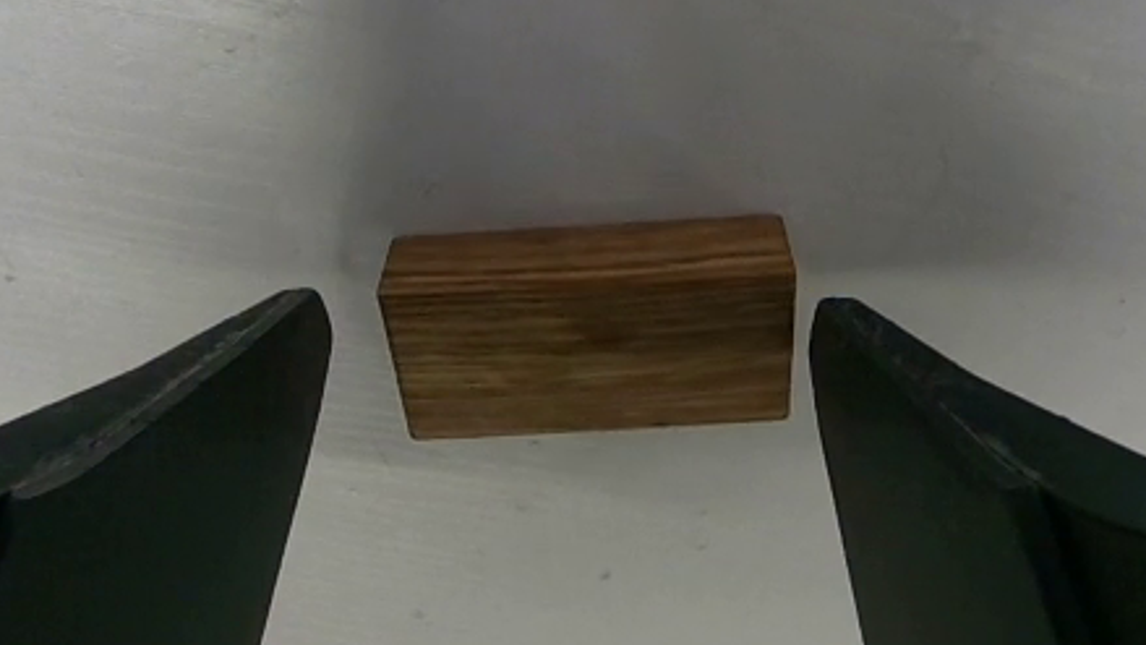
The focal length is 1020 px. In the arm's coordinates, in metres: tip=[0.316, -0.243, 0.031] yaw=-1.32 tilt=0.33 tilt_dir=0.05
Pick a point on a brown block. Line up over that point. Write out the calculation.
Brown block: pixel (653, 325)
Spot straight below the gripper: (568, 315)
Gap right in the picture ≈ 0.012 m
Gap up in the picture ≈ 0.000 m
Picture right, in the arm's axes = (cos(yaw), sin(yaw)) = (cos(-1.32), sin(-1.32)) = (0.248, -0.969)
Picture up, in the arm's axes = (-sin(yaw), cos(yaw)) = (0.969, 0.248)
Move = gap right × picture right + gap up × picture up = 0.012 × (0.248, -0.969) + 0.000 × (0.969, 0.248) = (0.003, -0.012) m
Goal = tip + move = (0.316, -0.243) + (0.003, -0.012) = (0.319, -0.255) m
Length of the move = √(0.003² + (-0.012)²) = 0.012 m
Lined up already (within 0.02 m)? 0.012 < 0.02, so yes
